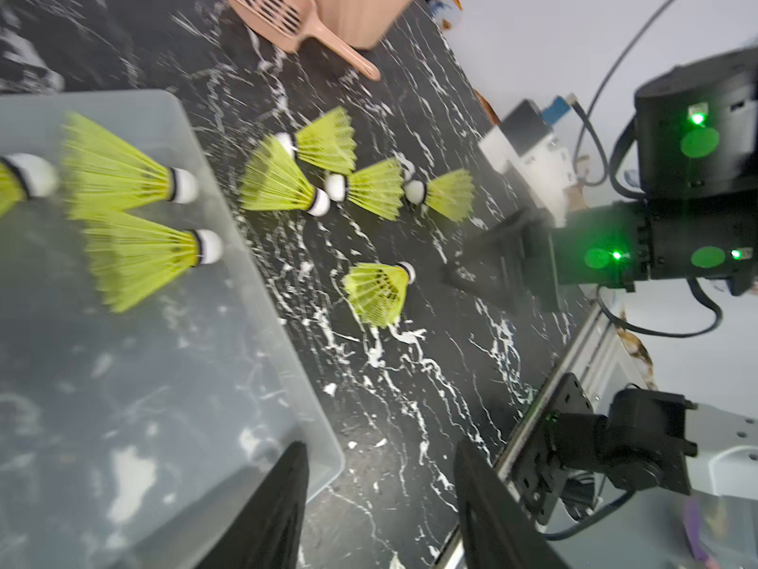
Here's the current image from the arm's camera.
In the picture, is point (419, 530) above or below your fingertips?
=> Below.
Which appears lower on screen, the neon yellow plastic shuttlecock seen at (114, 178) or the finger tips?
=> The finger tips.
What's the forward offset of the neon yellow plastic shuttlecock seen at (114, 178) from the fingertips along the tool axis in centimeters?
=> Approximately 15 centimeters.
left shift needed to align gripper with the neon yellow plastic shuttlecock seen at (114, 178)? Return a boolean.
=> True
